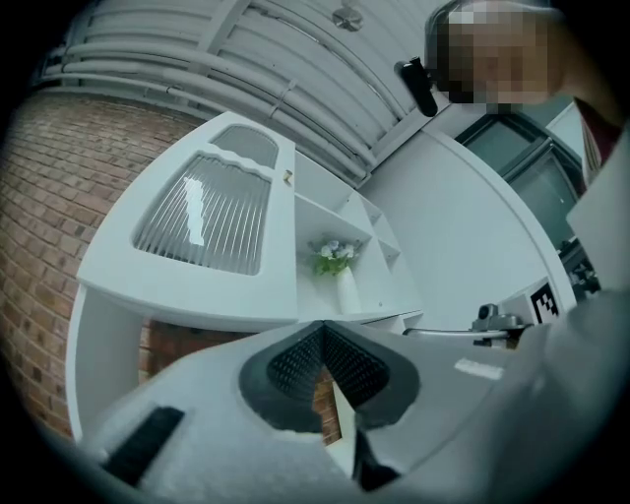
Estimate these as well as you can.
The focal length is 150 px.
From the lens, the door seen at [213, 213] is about 0.215 metres away.
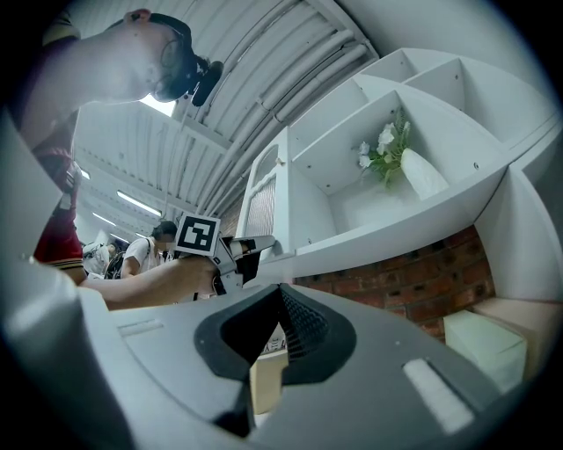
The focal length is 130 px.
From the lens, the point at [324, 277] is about 0.499 metres away.
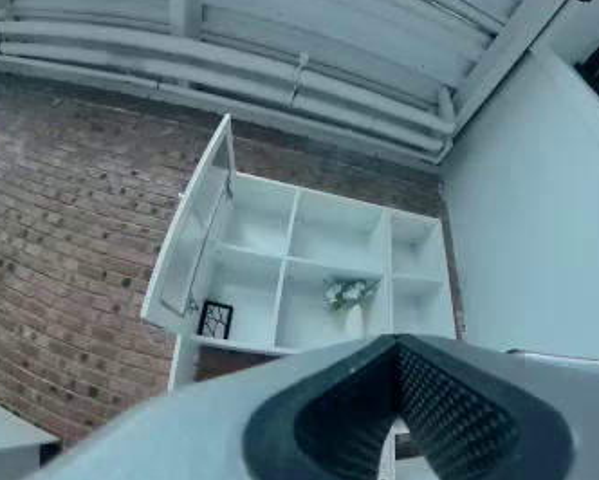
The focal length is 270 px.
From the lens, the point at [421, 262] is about 1.271 metres away.
